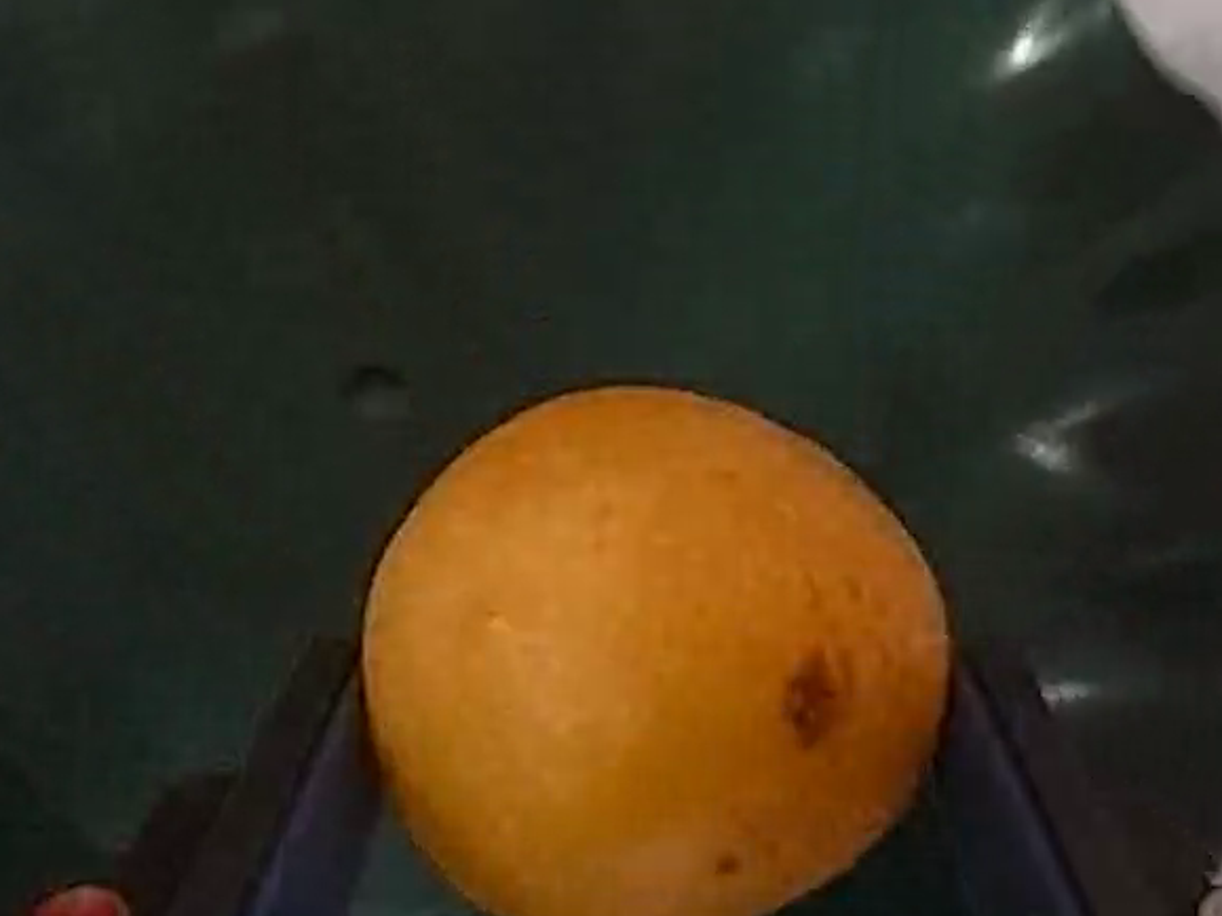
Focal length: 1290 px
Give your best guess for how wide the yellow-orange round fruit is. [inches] About 2 in
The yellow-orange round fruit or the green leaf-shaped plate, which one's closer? The yellow-orange round fruit
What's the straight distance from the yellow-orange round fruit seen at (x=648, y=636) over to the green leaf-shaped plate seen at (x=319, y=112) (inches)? About 5 in
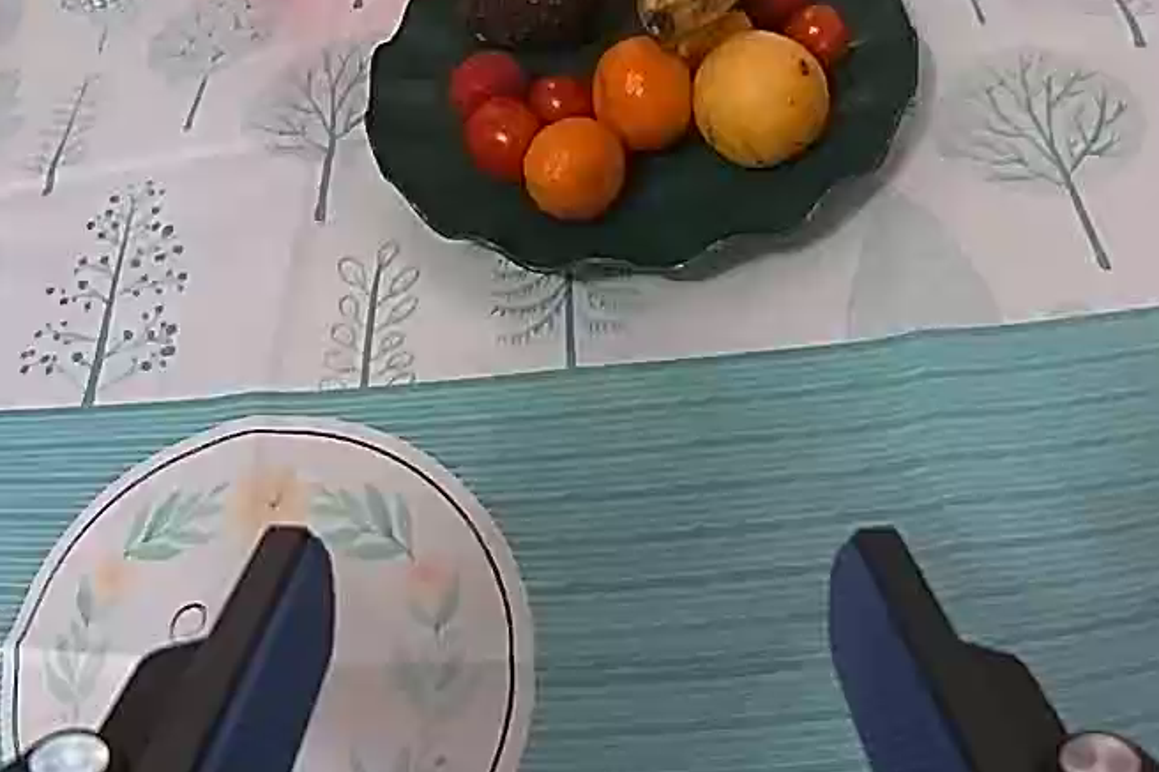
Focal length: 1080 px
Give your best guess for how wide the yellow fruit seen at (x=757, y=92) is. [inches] About 2 in
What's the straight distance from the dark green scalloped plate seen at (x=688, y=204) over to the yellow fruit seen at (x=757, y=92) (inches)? About 2 in
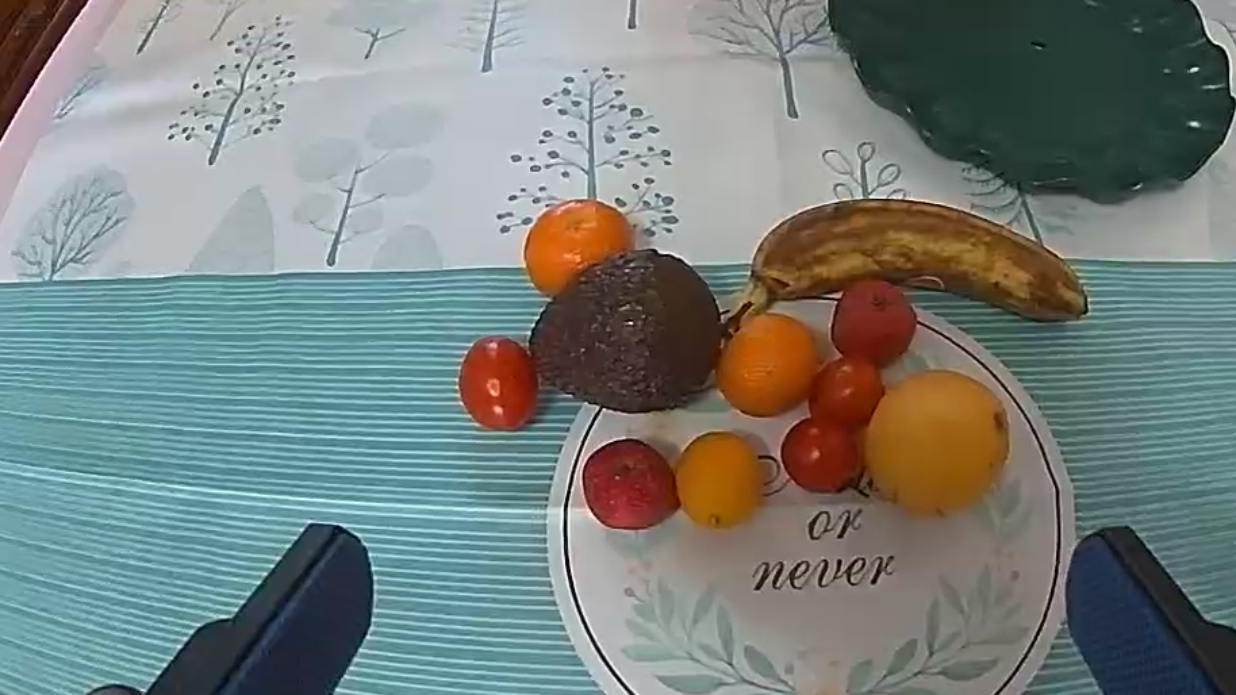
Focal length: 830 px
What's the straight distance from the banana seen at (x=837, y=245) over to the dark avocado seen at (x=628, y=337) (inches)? About 4 in
